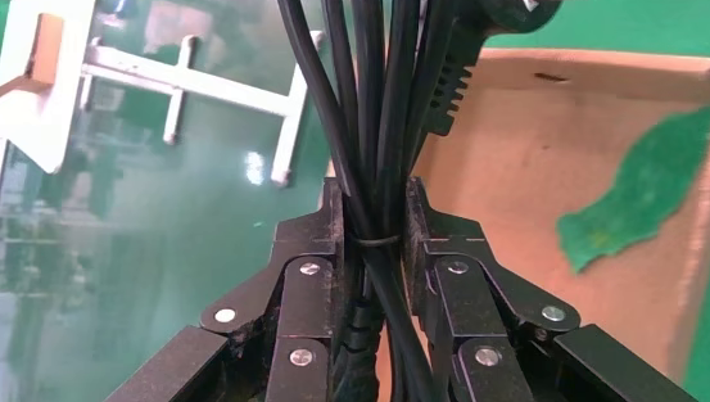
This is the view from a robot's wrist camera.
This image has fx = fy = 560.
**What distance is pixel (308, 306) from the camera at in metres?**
From where the picture was taken, pixel (308, 306) is about 0.108 metres away.

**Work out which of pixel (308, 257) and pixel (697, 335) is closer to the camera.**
Out of pixel (308, 257) and pixel (697, 335), closest to the camera is pixel (308, 257).

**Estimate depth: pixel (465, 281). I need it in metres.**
The camera is separated from pixel (465, 281) by 0.116 metres.

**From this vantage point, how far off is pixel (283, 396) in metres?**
Along the camera's viewing axis, pixel (283, 396) is 0.087 metres out.

